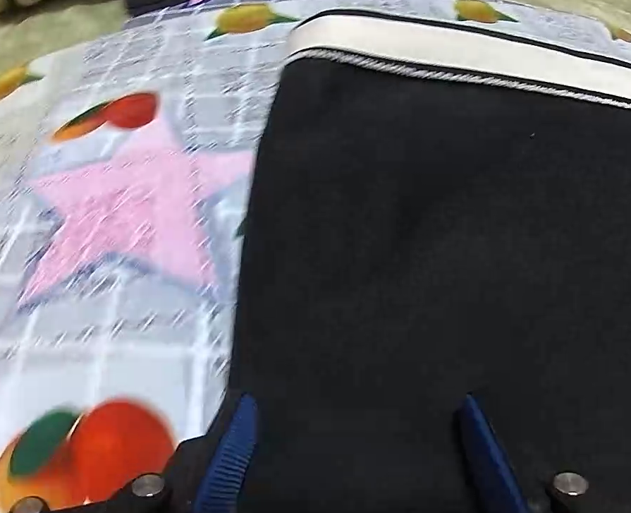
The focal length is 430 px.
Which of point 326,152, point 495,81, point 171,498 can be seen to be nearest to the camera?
point 171,498

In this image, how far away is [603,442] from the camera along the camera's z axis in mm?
105

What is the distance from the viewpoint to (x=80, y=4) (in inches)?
19.24

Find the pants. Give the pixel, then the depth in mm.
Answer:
[507,252], 149 mm

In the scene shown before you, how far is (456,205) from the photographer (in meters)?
0.161

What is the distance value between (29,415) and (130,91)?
0.245 meters

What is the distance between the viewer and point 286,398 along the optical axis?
124 mm

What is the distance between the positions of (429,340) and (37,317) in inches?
6.68

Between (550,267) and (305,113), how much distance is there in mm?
123

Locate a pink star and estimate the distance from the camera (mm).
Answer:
(133, 216), 211 mm

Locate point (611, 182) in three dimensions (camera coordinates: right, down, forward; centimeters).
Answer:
(13.6, -3.7, 16.6)

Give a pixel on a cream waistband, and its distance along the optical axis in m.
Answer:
[493,54], 0.207 m

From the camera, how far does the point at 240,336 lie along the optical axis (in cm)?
13.9

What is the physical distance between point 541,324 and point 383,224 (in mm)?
67

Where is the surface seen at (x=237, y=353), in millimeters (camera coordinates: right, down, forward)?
(-26, 31, 136)

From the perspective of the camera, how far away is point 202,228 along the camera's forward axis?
205 millimetres

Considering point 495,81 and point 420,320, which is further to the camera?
point 495,81

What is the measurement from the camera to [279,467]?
0.111 metres

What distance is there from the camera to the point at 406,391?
0.402ft

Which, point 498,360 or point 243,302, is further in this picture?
point 243,302
